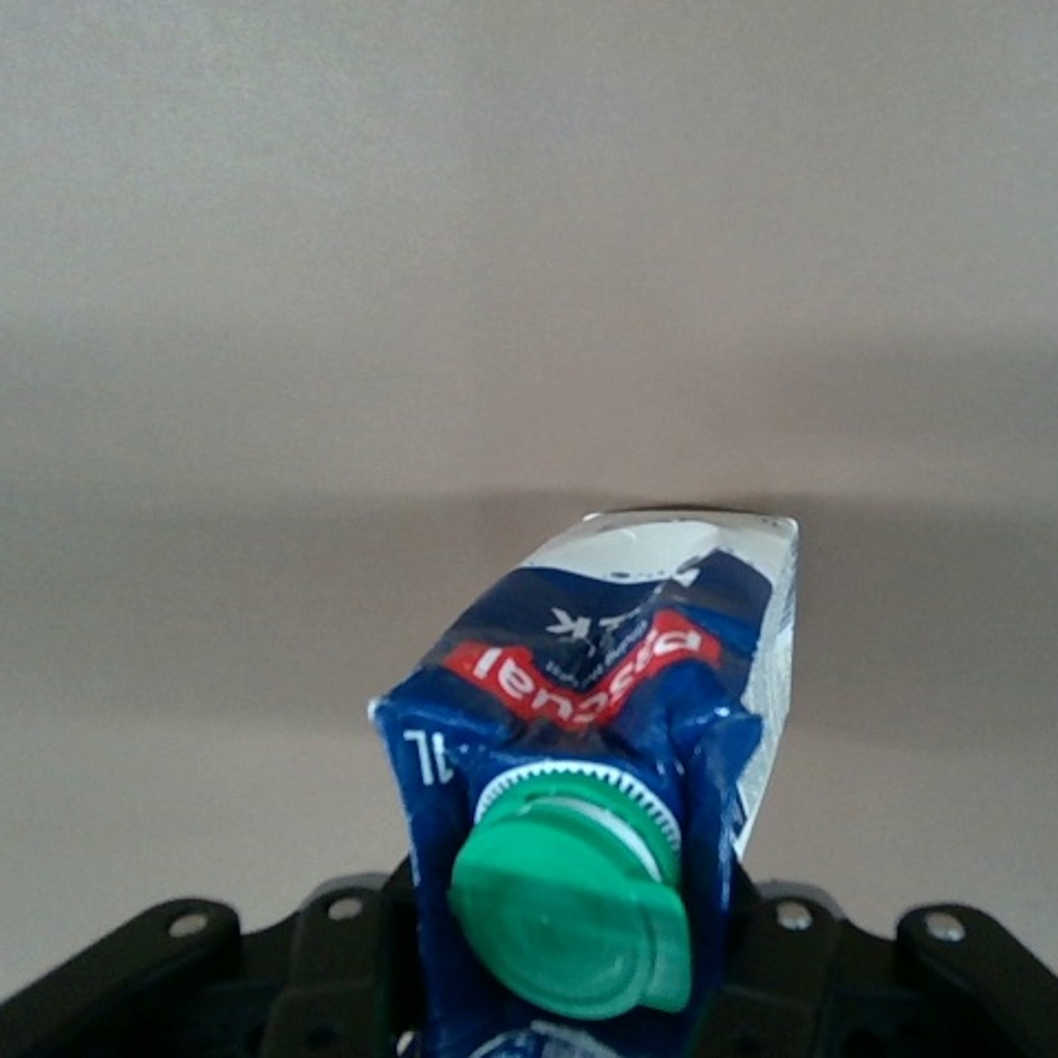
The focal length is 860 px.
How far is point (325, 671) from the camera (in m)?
0.33
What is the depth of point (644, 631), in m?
0.13
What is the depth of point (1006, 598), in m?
0.30
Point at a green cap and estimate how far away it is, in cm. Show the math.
Position in the image: (565, 902)
Edge pixels: (553, 770), (580, 1016)
Apparent size = √((580 − 553)² + (1016 − 770)²) = 247 px
True size ≈ 3.1 cm
Distance from the camera = focal length × true size / apparent size = 860 × 3.1 / 247 = 10.8 cm
